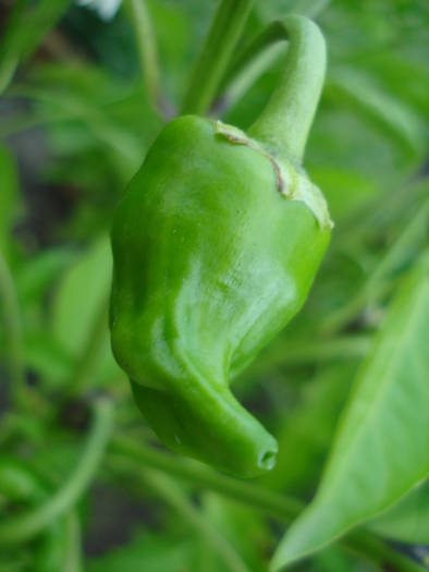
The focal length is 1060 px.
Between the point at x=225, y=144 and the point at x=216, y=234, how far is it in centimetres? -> Approx. 1.5 centimeters
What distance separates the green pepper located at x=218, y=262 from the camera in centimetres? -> Approx. 15.8 centimeters
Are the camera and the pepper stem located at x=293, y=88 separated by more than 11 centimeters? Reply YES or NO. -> YES
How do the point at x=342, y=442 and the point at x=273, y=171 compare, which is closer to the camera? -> The point at x=273, y=171
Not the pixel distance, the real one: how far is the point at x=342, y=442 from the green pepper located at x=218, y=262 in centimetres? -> Approx. 5.4 centimeters
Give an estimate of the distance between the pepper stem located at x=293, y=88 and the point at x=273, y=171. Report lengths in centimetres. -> Approx. 1.6 centimeters
